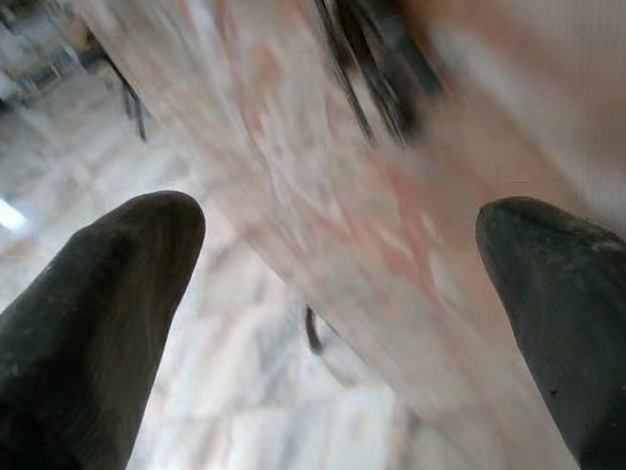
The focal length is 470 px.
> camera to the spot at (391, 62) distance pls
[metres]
approx. 0.11 metres
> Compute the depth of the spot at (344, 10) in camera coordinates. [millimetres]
approx. 109 millimetres
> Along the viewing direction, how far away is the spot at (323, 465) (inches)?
approx. 34 inches
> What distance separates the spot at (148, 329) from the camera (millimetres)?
approx. 75 millimetres
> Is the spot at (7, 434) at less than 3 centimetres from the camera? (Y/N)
N
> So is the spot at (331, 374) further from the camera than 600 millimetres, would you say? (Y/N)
Y
